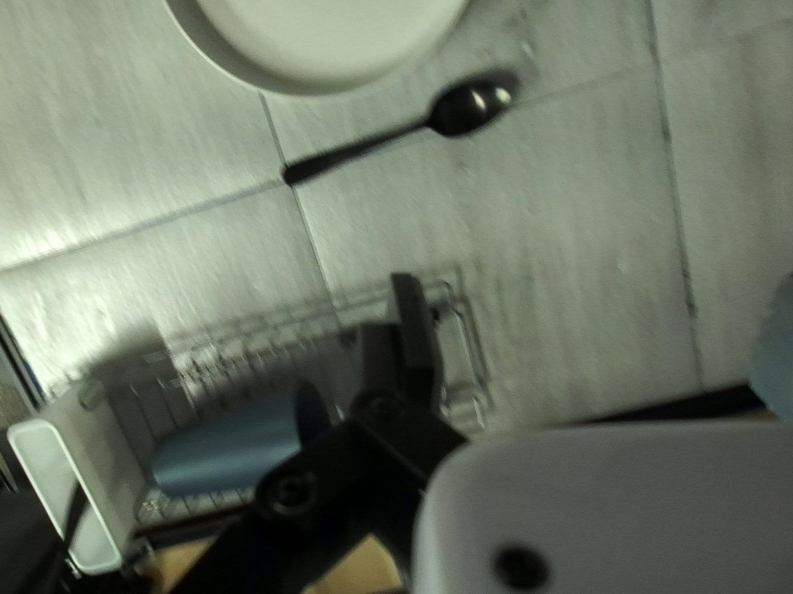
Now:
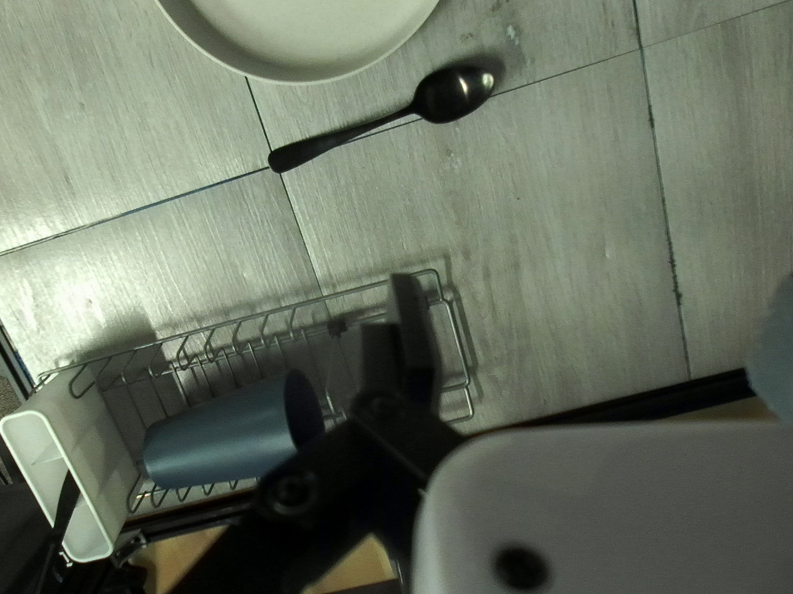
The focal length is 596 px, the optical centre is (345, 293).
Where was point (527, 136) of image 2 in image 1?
[541, 150]
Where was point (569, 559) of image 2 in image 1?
on the gripper
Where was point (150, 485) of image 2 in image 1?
[158, 494]
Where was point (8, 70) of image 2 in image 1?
[24, 84]
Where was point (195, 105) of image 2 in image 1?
[209, 119]
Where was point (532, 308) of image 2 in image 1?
[545, 321]
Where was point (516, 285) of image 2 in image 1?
[529, 298]
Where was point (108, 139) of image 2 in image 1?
[122, 152]
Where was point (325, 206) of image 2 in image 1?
[338, 219]
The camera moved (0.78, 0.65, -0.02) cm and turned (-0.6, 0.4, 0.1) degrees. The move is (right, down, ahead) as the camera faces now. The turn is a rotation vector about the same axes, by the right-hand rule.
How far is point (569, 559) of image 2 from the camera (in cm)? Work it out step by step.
Same point in image 1: it moves with the camera, so can't triangulate
Depth by eye ~ 6.8 cm
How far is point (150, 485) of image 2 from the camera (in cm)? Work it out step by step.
Same point in image 1: (158, 494)
Lens distortion: small
With the camera's turn undone = (158, 494) rotated by (0.6, -0.4, -0.1) degrees = (154, 488)
Parallax in x = 154 - 150 = 4 px, too small to triangulate
Depth by eye ~ 61.2 cm
